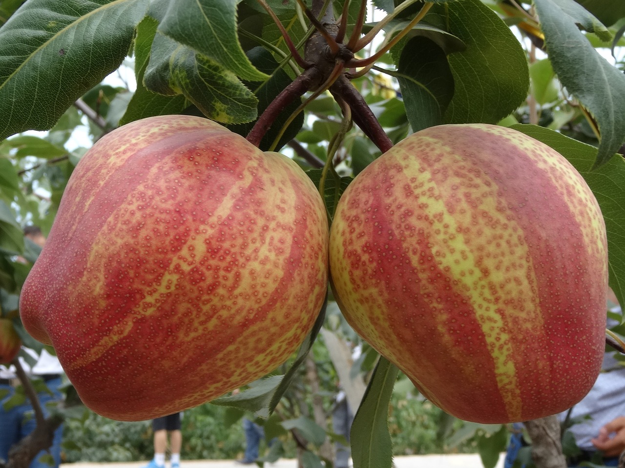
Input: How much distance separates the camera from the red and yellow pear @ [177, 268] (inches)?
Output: around 9.7 inches
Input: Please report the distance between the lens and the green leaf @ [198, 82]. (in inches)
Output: around 10.3 inches
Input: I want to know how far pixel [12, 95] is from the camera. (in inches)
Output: around 11.1 inches
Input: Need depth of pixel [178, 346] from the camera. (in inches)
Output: around 9.8 inches
